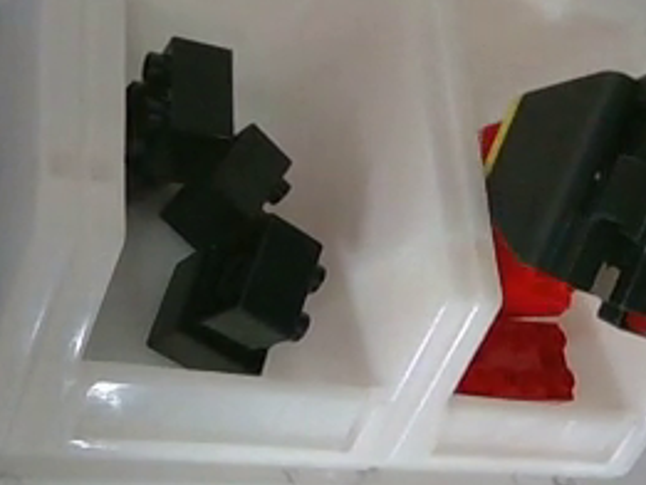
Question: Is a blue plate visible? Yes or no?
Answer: no

Question: Locate any containers and estimate the distance from the camera (centimeters). Don't guess: give "none" if it isn't shown.
Answer: 223,424, 26.5 centimetres

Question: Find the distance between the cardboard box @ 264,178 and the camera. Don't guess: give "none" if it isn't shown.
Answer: none

